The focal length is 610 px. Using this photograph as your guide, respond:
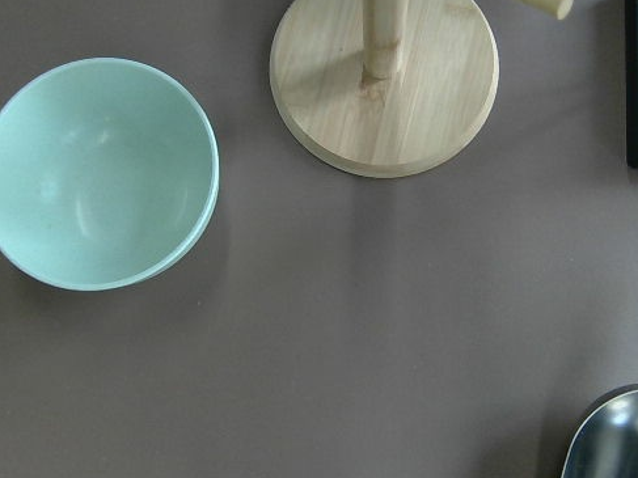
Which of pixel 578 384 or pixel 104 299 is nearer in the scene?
pixel 578 384

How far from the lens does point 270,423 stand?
366mm

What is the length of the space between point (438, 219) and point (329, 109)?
0.100m

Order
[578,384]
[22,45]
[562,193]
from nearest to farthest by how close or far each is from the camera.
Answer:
[578,384] < [562,193] < [22,45]

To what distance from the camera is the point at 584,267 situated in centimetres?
37.2

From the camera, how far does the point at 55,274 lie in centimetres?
34.2

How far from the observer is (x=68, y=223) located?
385 millimetres

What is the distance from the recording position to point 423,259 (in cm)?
38.1

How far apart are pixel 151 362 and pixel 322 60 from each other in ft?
0.724

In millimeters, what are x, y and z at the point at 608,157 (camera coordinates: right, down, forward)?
(189, -53, 386)

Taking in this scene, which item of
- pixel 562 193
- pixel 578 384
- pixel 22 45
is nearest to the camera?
pixel 578 384

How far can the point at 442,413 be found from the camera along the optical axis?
14.18 inches

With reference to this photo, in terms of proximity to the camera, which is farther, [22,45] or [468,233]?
[22,45]

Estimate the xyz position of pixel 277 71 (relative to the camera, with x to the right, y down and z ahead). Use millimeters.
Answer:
(-27, -109, 401)

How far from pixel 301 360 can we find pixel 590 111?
0.816ft

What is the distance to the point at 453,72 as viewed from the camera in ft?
1.287

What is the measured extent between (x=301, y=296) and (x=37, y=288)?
16.8 centimetres

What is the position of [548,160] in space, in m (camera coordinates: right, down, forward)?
(0.149, -0.051, 0.388)

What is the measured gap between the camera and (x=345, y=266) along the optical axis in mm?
383

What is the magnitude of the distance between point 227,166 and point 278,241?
0.199ft

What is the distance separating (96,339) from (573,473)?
0.959 ft

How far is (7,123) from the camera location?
359 millimetres

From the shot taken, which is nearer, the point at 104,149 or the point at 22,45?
the point at 104,149
